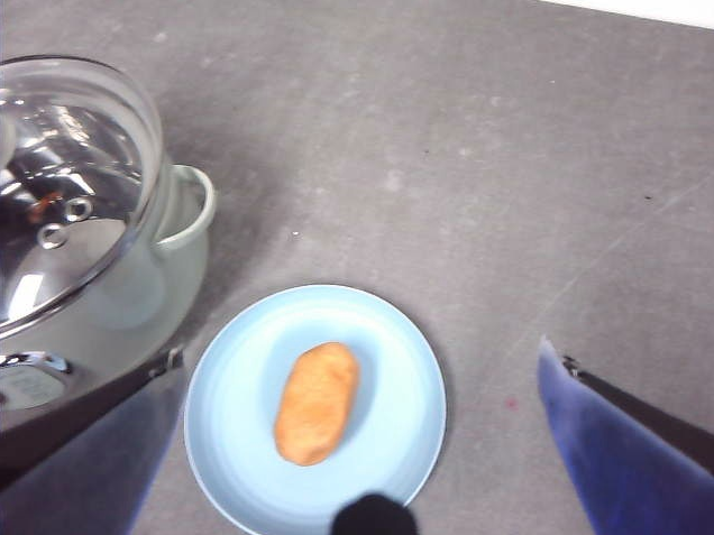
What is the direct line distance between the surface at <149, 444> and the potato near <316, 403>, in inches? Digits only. 10.2
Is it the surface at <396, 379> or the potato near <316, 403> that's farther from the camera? surface at <396, 379>
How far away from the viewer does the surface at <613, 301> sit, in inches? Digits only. 17.6
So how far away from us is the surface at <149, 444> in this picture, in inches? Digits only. 4.1
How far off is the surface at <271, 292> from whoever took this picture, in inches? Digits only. 18.3
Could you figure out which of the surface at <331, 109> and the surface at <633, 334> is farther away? surface at <331, 109>
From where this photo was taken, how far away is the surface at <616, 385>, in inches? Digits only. 16.3
